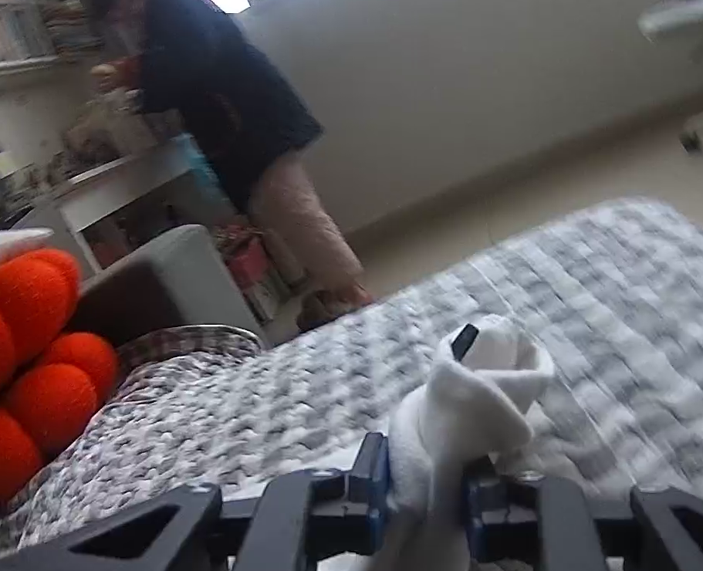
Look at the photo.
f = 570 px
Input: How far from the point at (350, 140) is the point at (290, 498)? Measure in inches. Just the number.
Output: 87.1
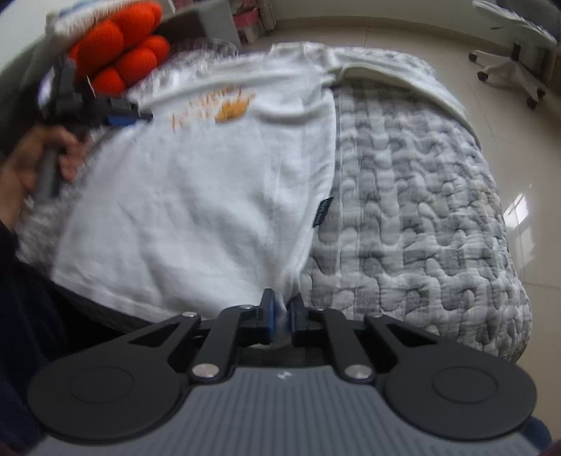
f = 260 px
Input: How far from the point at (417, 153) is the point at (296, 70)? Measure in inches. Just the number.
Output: 9.1
